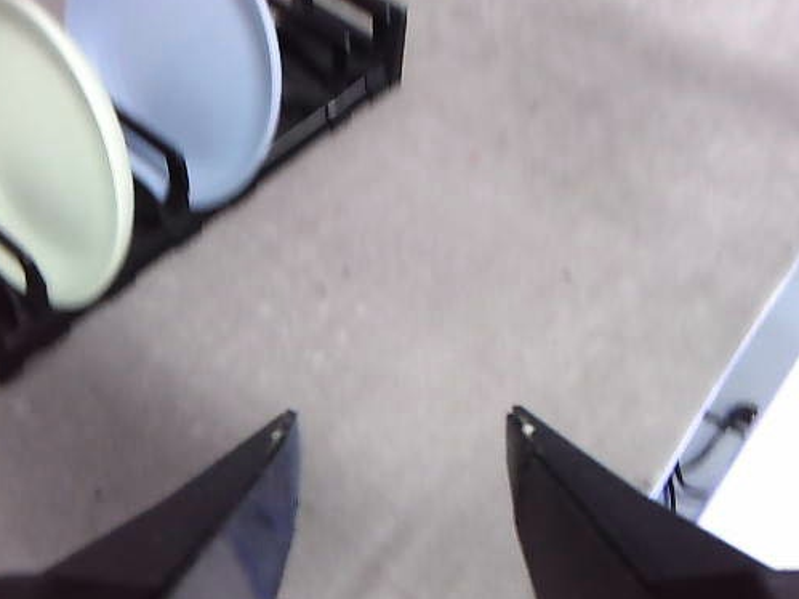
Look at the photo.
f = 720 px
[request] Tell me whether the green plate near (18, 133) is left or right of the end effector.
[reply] Left.
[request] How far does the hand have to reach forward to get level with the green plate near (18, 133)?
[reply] 13.9 inches.
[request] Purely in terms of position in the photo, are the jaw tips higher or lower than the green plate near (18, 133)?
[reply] Lower.
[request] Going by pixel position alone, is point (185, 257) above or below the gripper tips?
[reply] Above.
